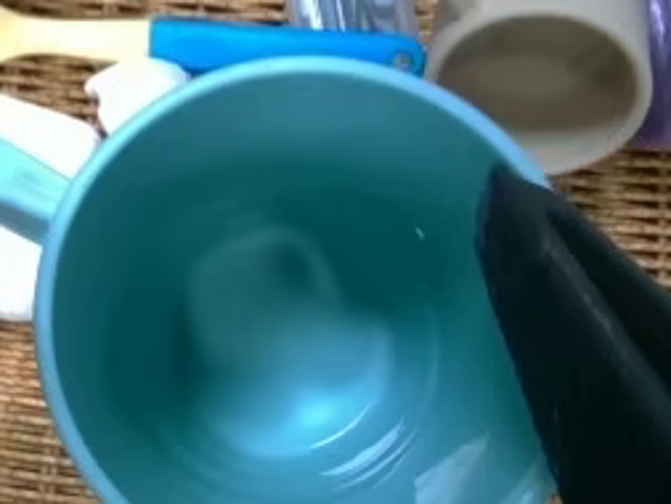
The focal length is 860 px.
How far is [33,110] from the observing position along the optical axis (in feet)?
0.75

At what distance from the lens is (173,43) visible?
0.793 ft

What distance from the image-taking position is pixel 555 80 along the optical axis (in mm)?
237

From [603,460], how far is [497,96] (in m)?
0.16

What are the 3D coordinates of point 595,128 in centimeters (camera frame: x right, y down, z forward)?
(6.6, -3.2, 24.1)

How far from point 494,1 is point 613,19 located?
0.03 m

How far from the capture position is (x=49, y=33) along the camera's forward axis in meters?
0.24

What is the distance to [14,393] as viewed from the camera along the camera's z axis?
0.24 m

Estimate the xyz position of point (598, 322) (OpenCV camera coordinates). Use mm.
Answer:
(27, 7, 98)

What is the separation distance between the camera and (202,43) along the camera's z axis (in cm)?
24.3

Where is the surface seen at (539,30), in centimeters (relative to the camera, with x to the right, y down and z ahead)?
(4.8, -5.4, 22.2)

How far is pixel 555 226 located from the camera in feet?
0.37

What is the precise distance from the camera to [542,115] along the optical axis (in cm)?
24.7

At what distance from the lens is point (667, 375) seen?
0.313 ft
